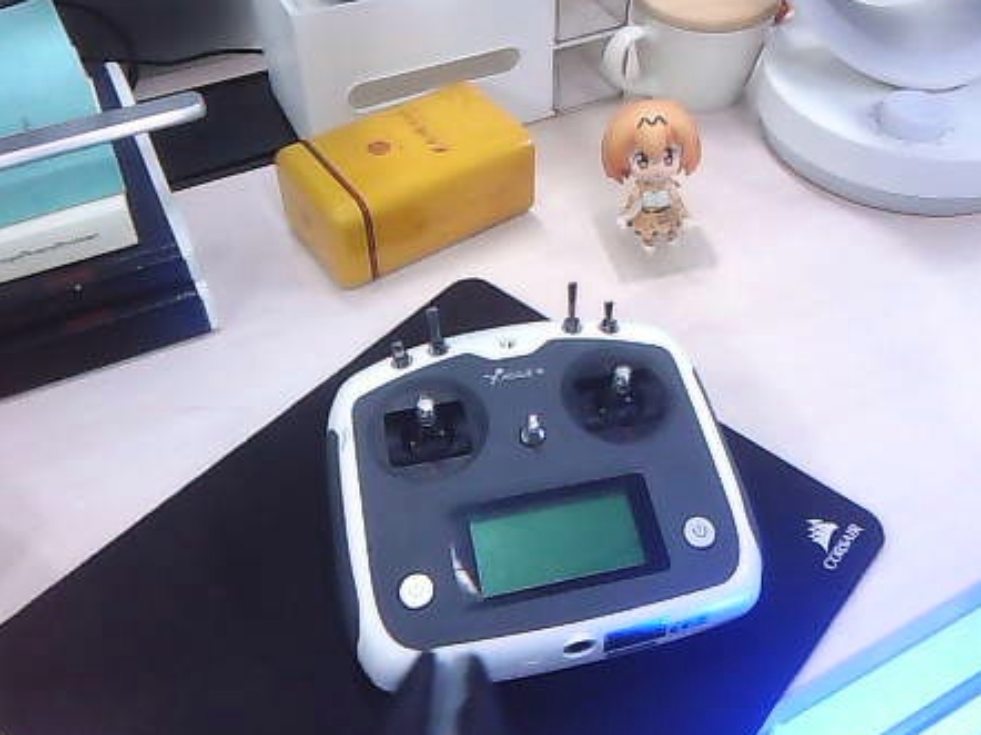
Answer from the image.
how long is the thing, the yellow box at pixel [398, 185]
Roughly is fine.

About 154 millimetres.

